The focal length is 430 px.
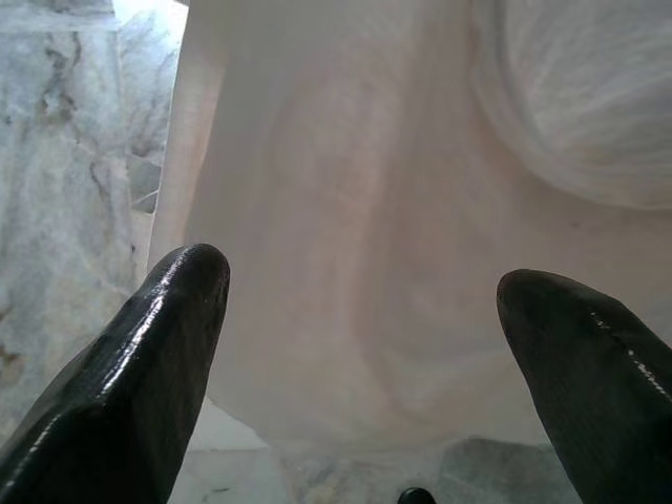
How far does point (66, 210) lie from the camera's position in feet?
2.488

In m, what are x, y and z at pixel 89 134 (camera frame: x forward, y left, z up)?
(0.832, 0.494, 0.231)

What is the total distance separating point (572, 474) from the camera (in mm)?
74

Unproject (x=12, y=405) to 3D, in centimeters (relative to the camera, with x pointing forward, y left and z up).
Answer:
(62.1, 48.2, -22.6)

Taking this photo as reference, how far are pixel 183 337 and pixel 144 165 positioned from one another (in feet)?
2.812

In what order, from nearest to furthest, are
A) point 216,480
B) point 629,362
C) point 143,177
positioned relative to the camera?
point 629,362 → point 216,480 → point 143,177

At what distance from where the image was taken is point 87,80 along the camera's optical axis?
2.908 feet

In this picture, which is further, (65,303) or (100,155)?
(100,155)

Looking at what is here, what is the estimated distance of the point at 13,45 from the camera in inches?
34.85

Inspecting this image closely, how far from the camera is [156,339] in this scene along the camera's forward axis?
0.064m

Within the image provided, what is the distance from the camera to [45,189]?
0.767 metres

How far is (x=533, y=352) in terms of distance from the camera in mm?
86

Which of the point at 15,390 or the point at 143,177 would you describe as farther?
the point at 143,177

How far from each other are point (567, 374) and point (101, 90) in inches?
40.74

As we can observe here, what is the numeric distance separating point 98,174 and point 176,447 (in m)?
0.863

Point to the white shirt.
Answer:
(420, 243)

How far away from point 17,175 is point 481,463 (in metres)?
0.963

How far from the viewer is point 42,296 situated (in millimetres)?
690
